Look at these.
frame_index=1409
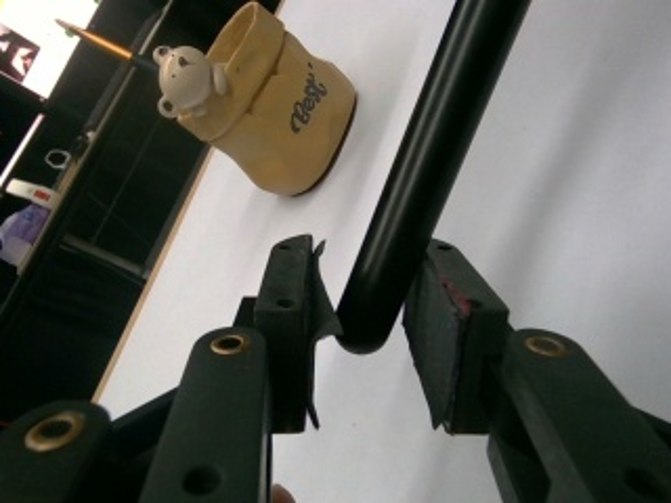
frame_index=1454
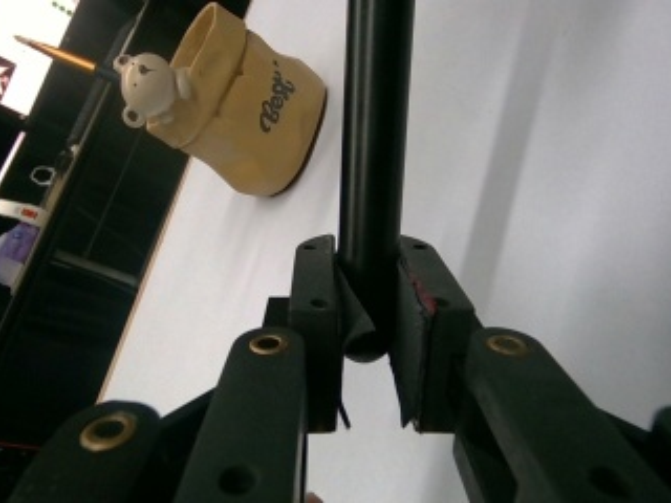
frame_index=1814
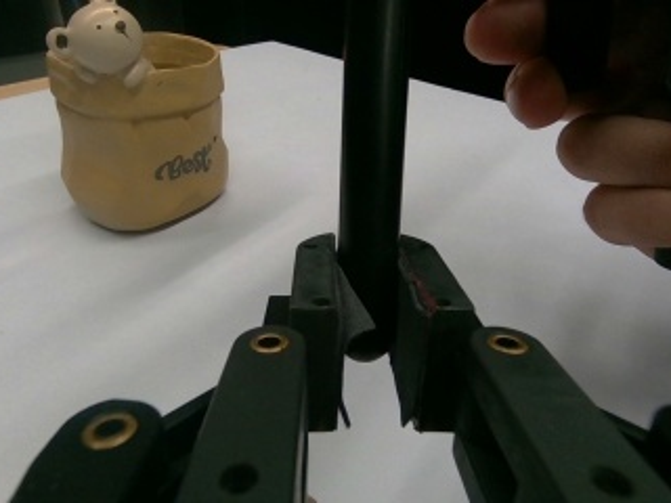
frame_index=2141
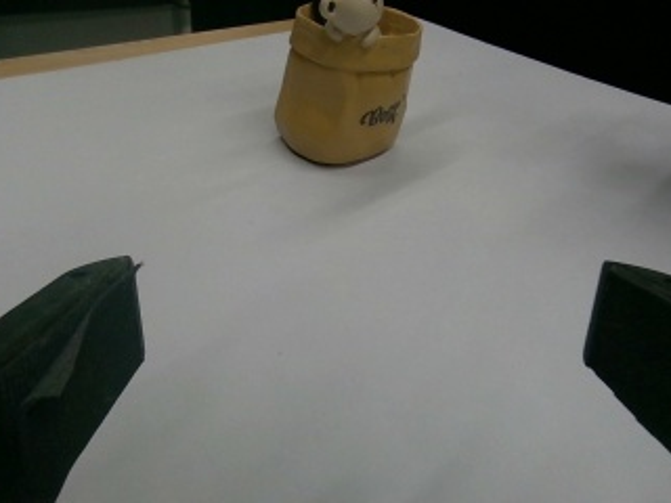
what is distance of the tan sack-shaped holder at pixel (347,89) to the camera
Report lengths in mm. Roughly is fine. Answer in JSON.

{"value_mm": 251}

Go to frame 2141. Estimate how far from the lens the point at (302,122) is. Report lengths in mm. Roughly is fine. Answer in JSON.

{"value_mm": 270}

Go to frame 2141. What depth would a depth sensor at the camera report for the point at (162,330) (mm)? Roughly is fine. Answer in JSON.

{"value_mm": 174}

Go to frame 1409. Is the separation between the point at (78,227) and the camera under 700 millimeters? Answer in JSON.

{"value": false}

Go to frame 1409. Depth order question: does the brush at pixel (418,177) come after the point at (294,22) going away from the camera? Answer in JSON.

{"value": false}

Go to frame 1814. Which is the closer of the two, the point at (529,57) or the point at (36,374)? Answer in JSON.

{"value": "point at (529,57)"}

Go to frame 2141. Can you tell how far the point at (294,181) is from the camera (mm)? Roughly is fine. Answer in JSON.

{"value_mm": 266}

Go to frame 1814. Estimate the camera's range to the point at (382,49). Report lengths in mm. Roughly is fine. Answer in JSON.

{"value_mm": 70}

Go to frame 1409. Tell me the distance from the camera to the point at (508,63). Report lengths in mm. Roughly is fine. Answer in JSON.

{"value_mm": 188}

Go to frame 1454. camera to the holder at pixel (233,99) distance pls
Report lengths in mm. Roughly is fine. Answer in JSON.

{"value_mm": 227}

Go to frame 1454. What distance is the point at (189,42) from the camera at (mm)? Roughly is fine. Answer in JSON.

{"value_mm": 265}

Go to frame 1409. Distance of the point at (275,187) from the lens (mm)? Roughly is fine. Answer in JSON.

{"value_mm": 267}

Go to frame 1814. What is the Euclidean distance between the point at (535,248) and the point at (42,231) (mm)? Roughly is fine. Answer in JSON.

{"value_mm": 253}

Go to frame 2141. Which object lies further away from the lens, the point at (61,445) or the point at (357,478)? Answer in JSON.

{"value": "point at (357,478)"}

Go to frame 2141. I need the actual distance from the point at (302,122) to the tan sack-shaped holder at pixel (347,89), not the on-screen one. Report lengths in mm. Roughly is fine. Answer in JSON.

{"value_mm": 34}

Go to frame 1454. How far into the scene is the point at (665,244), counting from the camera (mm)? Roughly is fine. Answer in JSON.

{"value_mm": 107}

